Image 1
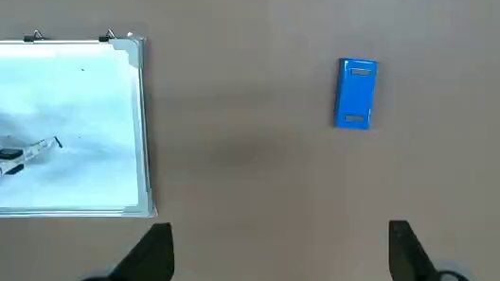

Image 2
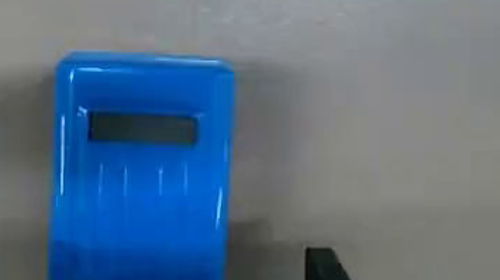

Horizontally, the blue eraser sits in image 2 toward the left.
